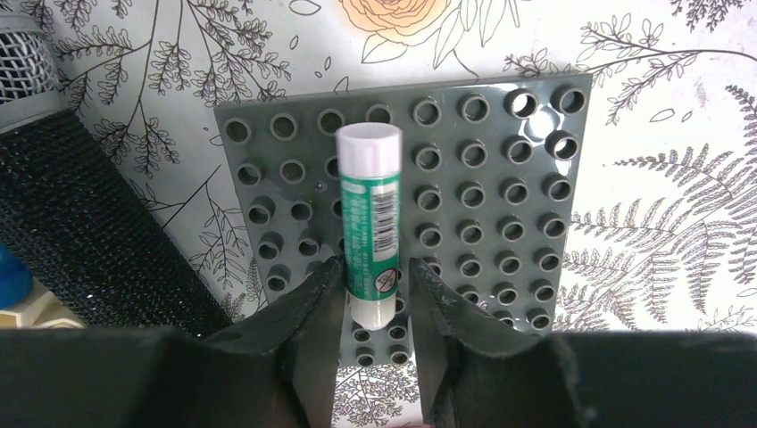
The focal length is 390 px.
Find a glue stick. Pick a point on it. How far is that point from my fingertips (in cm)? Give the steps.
Where the fingertips would meet: pixel (374, 266), depth ≈ 14.9 cm
Glue stick: pixel (369, 142), depth ≈ 10.9 cm
Forward = object depth - fingertip depth = 10.9 - 14.9 = -4.0 cm
Right of the fingertips ≈ -0.1 cm
Down from the fingertips ≈ -4.0 cm
Straight-line distance = sqrt(forward^2 + right^2 + down^2) = sqrt((-4.0)^2 + (-0.1)^2 + (-4.0)^2) = 5.7 cm
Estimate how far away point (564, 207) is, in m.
0.147
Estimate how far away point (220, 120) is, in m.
0.130
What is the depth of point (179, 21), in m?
0.125
